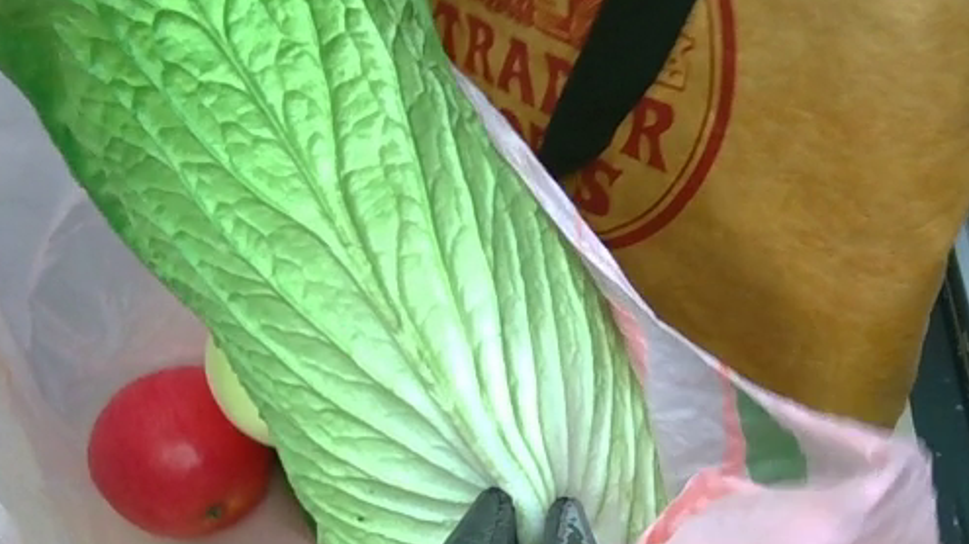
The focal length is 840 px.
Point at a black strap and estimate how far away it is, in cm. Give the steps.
Pixel: (619, 61)
Edges: (597, 17), (670, 51)
Size in the image = √((670 − 597)² + (51 − 17)²) = 81 px
Actual size ≈ 2.6 cm
Depth = focal length × actual size ÷ size in the image = 840 × 2.6 ÷ 81 = 27.0 cm
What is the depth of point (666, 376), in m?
0.16
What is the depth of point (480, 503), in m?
0.14
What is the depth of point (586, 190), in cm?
32.4
